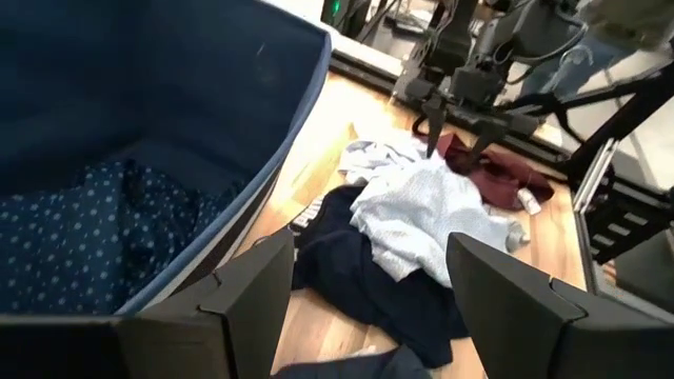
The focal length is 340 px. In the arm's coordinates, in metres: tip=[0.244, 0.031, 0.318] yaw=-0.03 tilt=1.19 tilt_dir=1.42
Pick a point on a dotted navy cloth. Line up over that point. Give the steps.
Dotted navy cloth: pixel (74, 225)
Where the gripper would land: below the picture
Gap right in the picture ≈ -0.218 m
Gap up in the picture ≈ 0.154 m
Picture right, in the arm's axes = (cos(yaw), sin(yaw)) = (cos(-0.03), sin(-0.03)) = (1.000, -0.030)
Picture up, in the arm's axes = (-sin(yaw), cos(yaw)) = (0.030, 1.000)
Move = gap right × picture right + gap up × picture up = -0.218 × (1.000, -0.030) + 0.154 × (0.030, 1.000) = (-0.213, 0.161) m
Goal = tip + move = (0.244, 0.031) + (-0.213, 0.161) = (0.031, 0.192) m
Distance to move = √((-0.213)² + 0.161²) = 0.267 m
Lined up before moving (within 0.02 m)? 0.267 ≥ 0.02, so no
